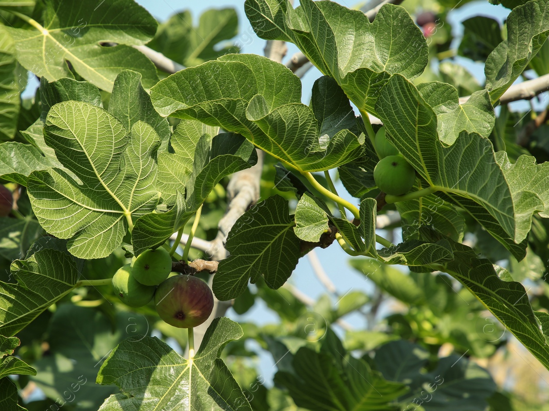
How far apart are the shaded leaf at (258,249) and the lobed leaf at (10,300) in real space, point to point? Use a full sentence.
Measured in 3D, the distance from the shaded leaf at (258,249) to the lobed leaf at (10,300) is 8.0 inches.
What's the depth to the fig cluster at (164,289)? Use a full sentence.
The depth at the fig cluster at (164,289) is 21.5 inches.
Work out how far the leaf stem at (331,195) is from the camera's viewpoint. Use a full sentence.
The distance from the camera to the leaf stem at (331,195) is 22.1 inches.
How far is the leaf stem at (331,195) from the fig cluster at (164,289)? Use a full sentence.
Measured point to point, the leaf stem at (331,195) and the fig cluster at (164,289) are 6.1 inches apart.
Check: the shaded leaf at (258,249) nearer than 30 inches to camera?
yes
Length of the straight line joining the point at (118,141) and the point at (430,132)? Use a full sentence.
The distance of the point at (118,141) from the point at (430,132) is about 8.7 inches.
